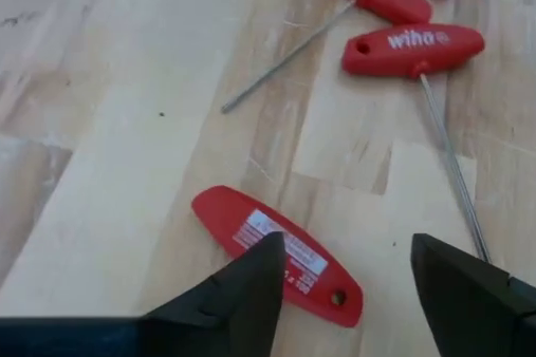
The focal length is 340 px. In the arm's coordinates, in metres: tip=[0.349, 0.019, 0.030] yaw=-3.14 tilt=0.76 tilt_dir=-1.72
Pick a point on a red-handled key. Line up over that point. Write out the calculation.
Red-handled key: at (316, 282)
Where the gripper would land: (337, 263)
Offset right in the picture ≈ -0.008 m
Offset up in the picture ≈ -0.007 m
Picture right, in the arm's axes = (cos(yaw), sin(yaw)) = (cos(-3.14), sin(-3.14)) = (-1.000, -0.002)
Picture up, in the arm's axes = (-sin(yaw), cos(yaw)) = (0.002, -1.000)
Move = offset right × picture right + offset up × picture up = -0.008 × (-1.000, -0.002) + (-0.007) × (0.002, -1.000) = (0.008, 0.007) m
Goal = tip + move = (0.349, 0.019) + (0.008, 0.007) = (0.357, 0.026) m
Distance to move = √(0.008² + 0.007²) = 0.011 m
Lined up already (within 0.02 m)? 0.011 < 0.02, so yes
